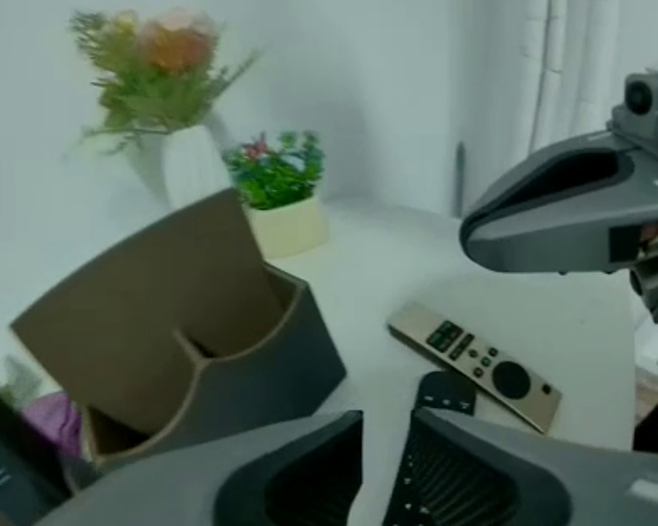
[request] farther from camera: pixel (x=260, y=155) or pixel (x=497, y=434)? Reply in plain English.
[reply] Pixel (x=260, y=155), I'd say.
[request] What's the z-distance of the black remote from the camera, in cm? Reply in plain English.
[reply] The black remote sits about 10.0 cm away.
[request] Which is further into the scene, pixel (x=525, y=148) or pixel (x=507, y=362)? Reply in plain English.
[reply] Pixel (x=525, y=148) is further away.
